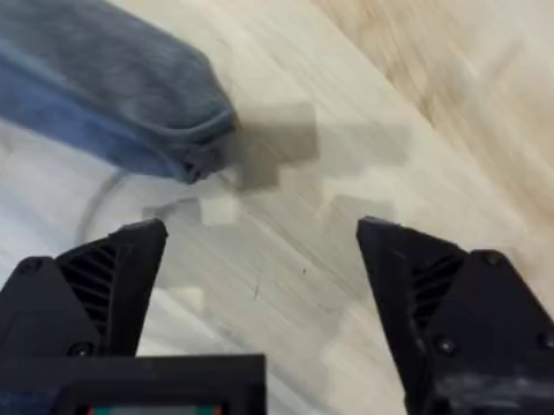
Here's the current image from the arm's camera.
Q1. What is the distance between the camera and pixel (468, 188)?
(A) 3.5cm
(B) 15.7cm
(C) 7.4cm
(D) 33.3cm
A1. (D)

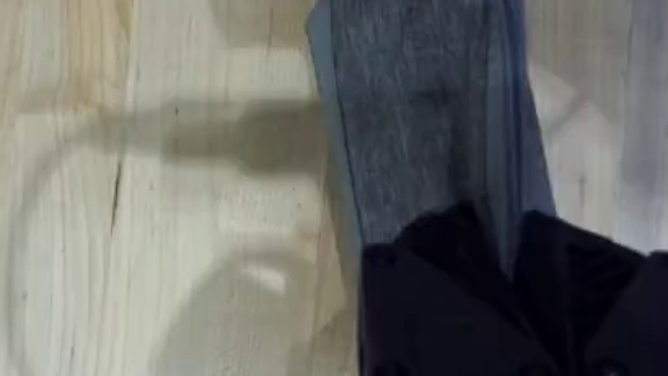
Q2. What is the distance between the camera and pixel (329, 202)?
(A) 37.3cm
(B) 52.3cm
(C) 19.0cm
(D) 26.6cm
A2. (D)

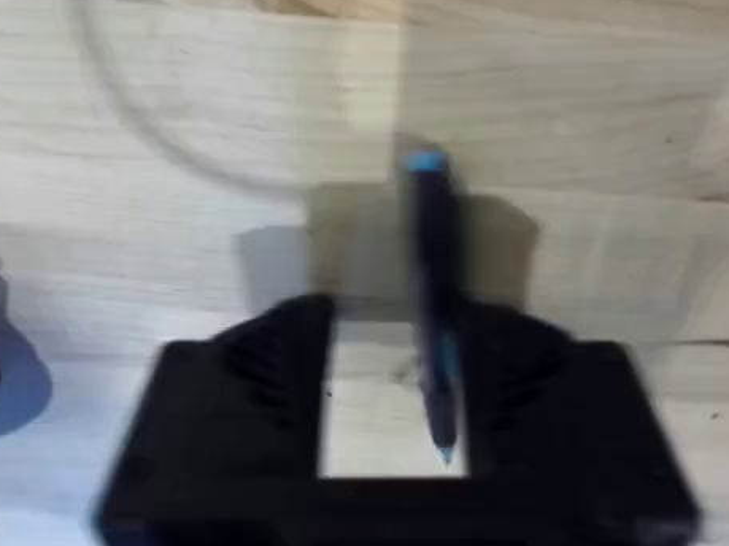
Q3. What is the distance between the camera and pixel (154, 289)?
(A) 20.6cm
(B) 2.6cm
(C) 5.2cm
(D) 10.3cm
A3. (A)

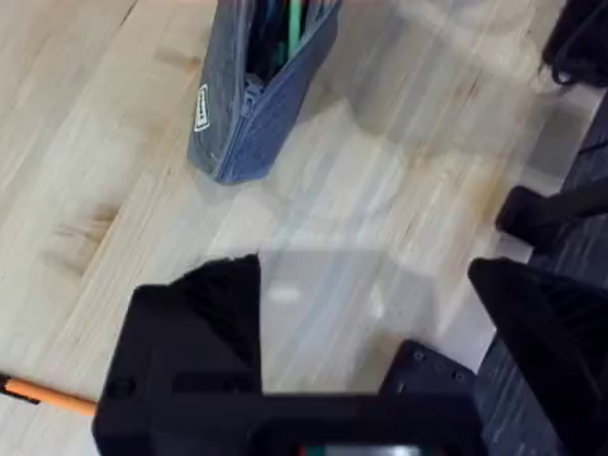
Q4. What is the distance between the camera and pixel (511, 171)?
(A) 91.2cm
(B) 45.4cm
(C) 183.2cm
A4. (B)

